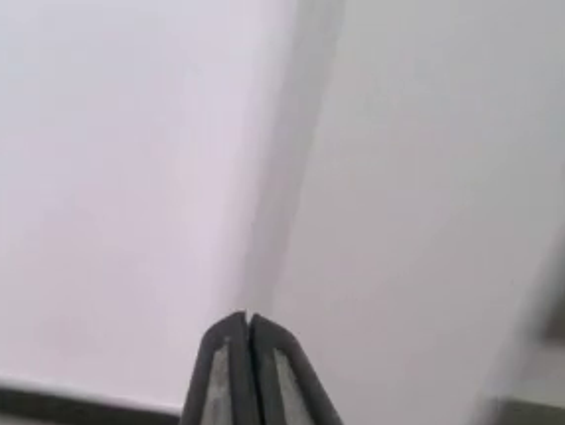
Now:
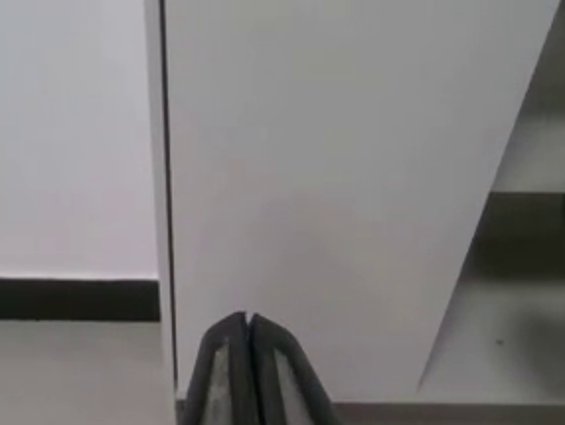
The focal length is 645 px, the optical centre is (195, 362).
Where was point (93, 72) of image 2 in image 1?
[184, 245]
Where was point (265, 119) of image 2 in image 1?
[338, 332]
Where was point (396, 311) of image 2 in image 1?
out of view
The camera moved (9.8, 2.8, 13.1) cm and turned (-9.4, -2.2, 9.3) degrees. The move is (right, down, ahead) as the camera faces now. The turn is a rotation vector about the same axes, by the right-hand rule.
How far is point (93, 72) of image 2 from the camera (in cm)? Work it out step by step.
In image 1: (184, 245)
Lens distortion: small
Corrected for the turn = (184, 245) rotated by (9.4, 2.2, -9.3) degrees = (180, 133)
Parallax in x = 180 − 93 = 87 px
Pixels from centre = 180 − 195 = -15 px
Depth = (focal length × move right − pixels from centre × move ahead) ÷ parallax = (645 × 9.8 − (-15) × 13.1) ÷ 87 = (6321 − (-196.5)) ÷ 87 = 6517.5 ÷ 87 = 74.9 cm
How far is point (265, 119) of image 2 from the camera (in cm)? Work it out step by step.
In image 1: (338, 332)
Lens distortion: small
Corrected for the turn = (338, 332) rotated by (9.4, 2.2, -9.3) degrees = (352, 198)
Parallax in x = 352 − 265 = 87 px
Pixels from centre = 352 − 195 = 157 px
Depth = (focal length × move right − pixels from centre × move ahead) ÷ parallax = (645 × 9.8 − 157 × 13.1) ÷ 87 = (6321 − 2056.7) ÷ 87 = 4264.3 ÷ 87 = 49.0 cm
